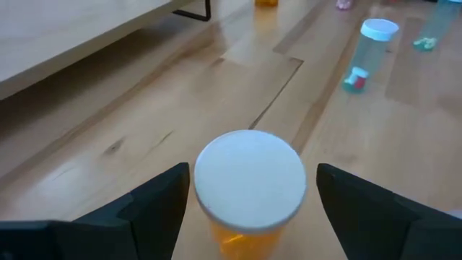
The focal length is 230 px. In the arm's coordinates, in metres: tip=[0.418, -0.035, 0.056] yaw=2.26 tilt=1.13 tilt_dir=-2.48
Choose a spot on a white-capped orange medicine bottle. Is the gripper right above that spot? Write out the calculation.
White-capped orange medicine bottle: at (251, 189)
Where the gripper would land: (244, 220)
Error right in the image ≈ -0.005 m (measured in the arm's xy plane; from this camera angle, the point appears right of the landing spot)
Error up in the image ≈ -0.018 m (measured in the arm's xy plane; from this camera angle, the point appears above the landing spot)
Image right, in the arm's axes = (cos(yaw), sin(yaw)) = (cos(2.26), sin(2.26)) = (-0.636, 0.772)
Image up, in the arm's axes = (-sin(yaw), cos(yaw)) = (-0.772, -0.636)
Move = error right × image right + error up × image up = -0.005 × (-0.636, 0.772) + (-0.018) × (-0.772, -0.636) = (0.017, 0.008) m
New position = tip + move = (0.418, -0.035) + (0.017, 0.008) = (0.435, -0.027) m
Distance to move = √(0.017² + 0.008²) = 0.019 m
Lined up (within 0.02 m)? 0.019 < 0.02, so yes
